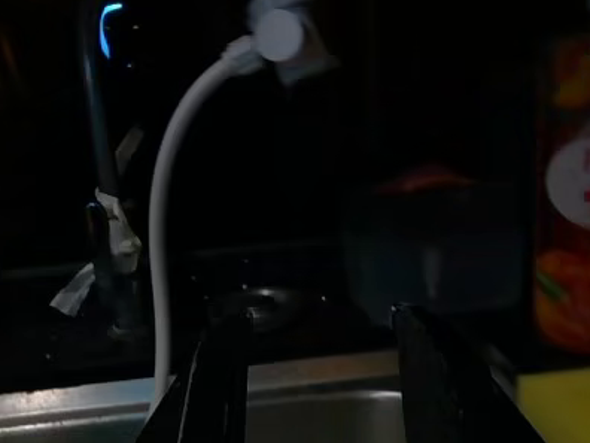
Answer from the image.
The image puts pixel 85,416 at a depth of 44.0 centimetres.
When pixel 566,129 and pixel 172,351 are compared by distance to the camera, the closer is pixel 566,129.
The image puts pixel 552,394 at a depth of 32.7 centimetres.
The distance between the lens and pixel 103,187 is 46.6 centimetres.
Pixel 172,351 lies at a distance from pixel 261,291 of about 10.3 centimetres.
